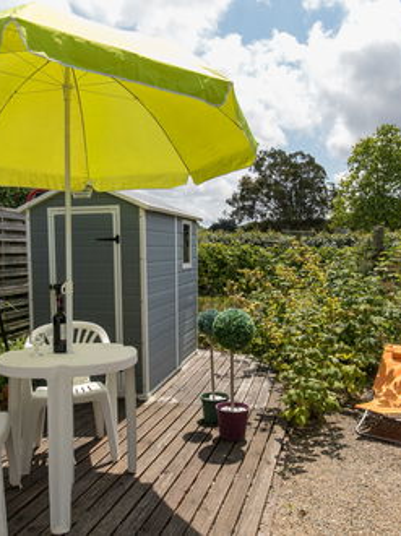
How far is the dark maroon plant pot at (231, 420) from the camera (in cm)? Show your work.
Endpoints: (232, 402), (233, 443)
Real size ≈ 31.9 cm
Size in pixels = √((233 - 232)² + (443 - 402)²) = 41 px
Focal length ≈ 460 px
Distance from the camera = focal length · real size / size in pixels = 460 · 31.9 / 41 = 357.9 cm
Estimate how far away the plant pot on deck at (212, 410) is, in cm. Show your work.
Endpoints: (214, 391), (214, 426)
Real size ≈ 30.0 cm
Size in pixels = 426 - 391 = 35 px
Distance from the camera = focal length · real size / size in pixels = 460 · 30.0 / 35 = 394.3 cm
